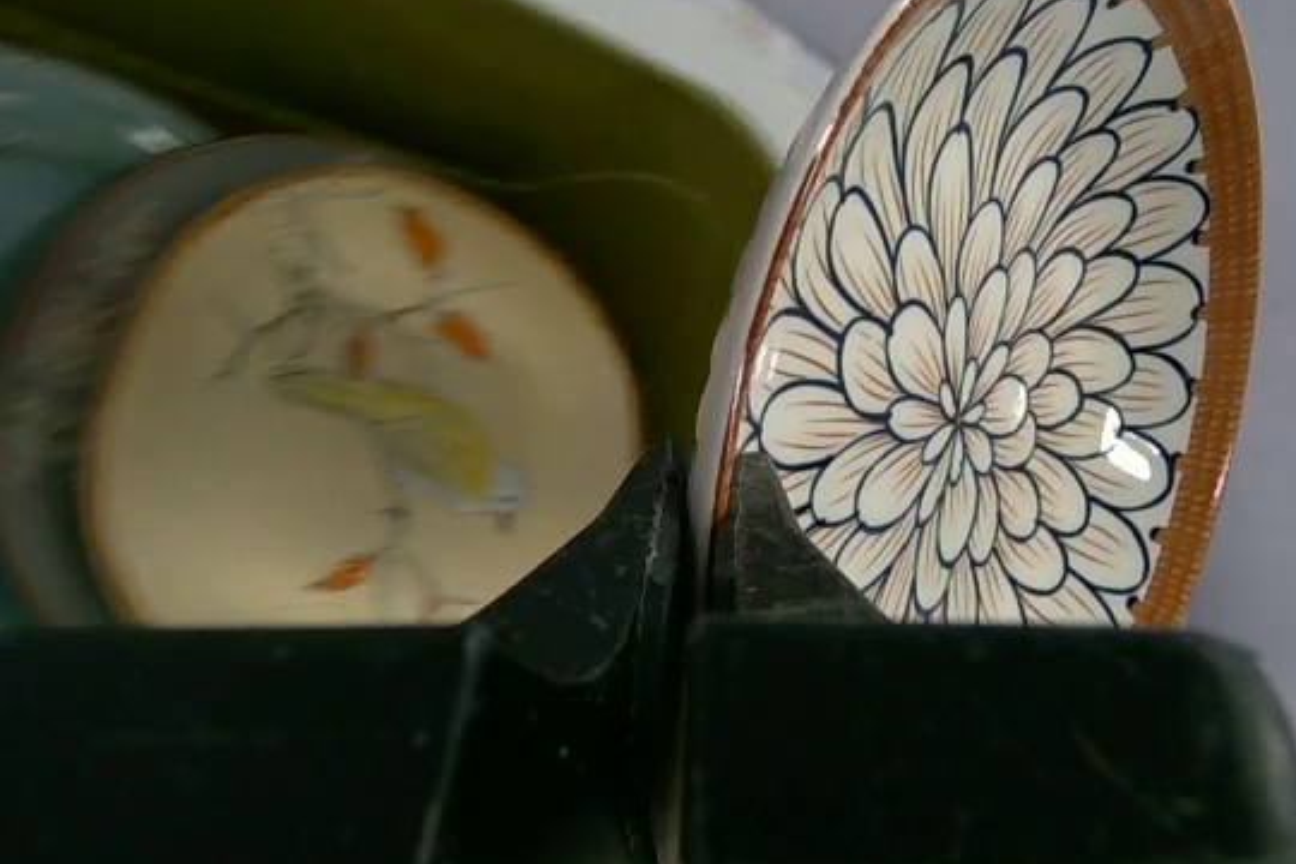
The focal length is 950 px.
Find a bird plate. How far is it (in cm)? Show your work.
Location: (370, 402)
Edge pixels: (100, 398), (637, 390)
Size in the image = √((637 - 100)² + (398 - 390)²) = 537 px
Physical size ≈ 18.9 cm
Distance = focal length · physical size / size in the image = 950 · 18.9 / 537 = 33.4 cm
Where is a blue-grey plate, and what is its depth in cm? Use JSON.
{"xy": [78, 296], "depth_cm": 27.1}
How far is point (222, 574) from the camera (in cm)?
28.4
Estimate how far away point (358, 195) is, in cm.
33.5
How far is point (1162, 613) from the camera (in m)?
0.253
